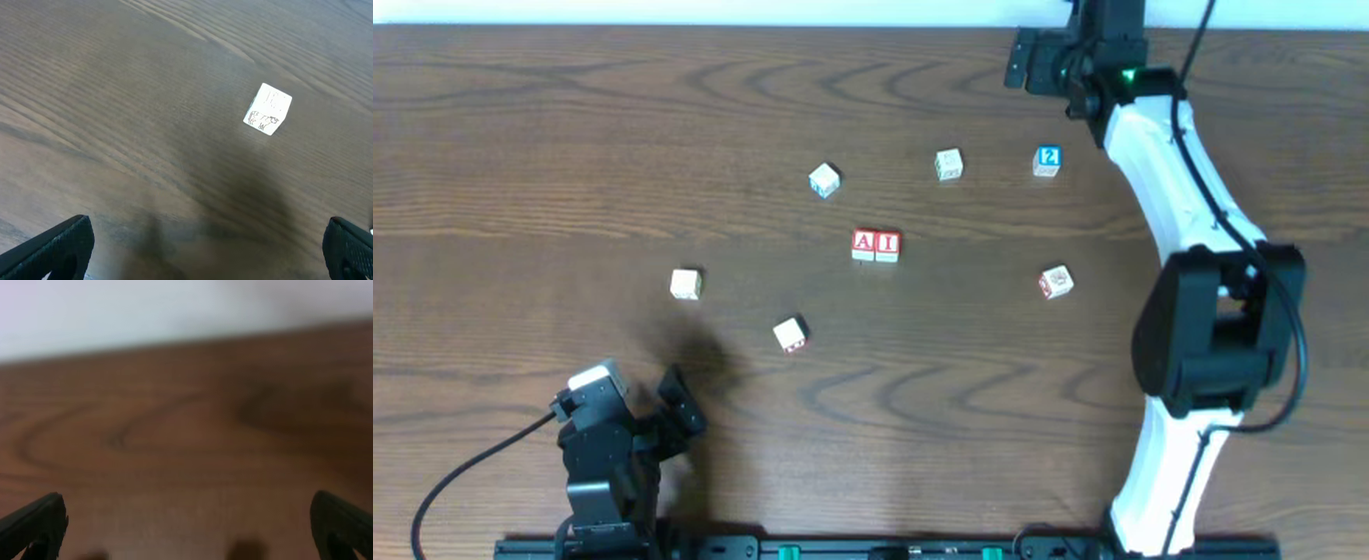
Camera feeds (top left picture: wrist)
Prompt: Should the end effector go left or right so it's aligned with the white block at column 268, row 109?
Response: Right, as far as I can tell.

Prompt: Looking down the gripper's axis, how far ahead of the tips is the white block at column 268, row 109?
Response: 13.6 centimeters or so.

